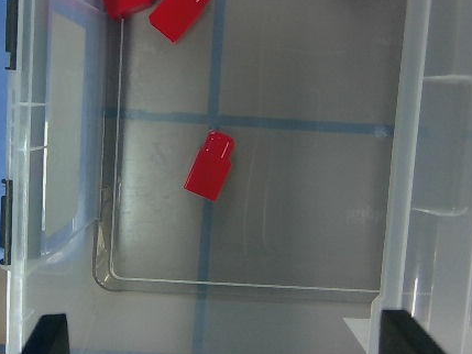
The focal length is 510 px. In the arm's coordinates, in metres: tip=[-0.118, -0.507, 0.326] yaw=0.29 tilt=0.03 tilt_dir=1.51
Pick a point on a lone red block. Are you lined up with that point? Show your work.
Lone red block: pixel (211, 166)
Spot straight below the gripper: (192, 179)
Offset right in the image ≈ 0.017 m
Offset up in the image ≈ 0.012 m
Image right, in the arm's axes = (cos(yaw), sin(yaw)) = (cos(0.29), sin(0.29)) = (0.958, 0.286)
Image up, in the arm's axes = (-sin(yaw), cos(yaw)) = (-0.286, 0.958)
Move = offset right * image right + offset up * image up = 0.017 * (0.958, 0.286) + 0.012 * (-0.286, 0.958) = (0.013, 0.016) m
New position = tip + move = (-0.118, -0.507) + (0.013, 0.016) = (-0.105, -0.491) m
Distance to move = sqrt(0.013^2 + 0.016^2) = 0.021 m
Lined up (within 0.02 m)? 0.021 >= 0.02, so no
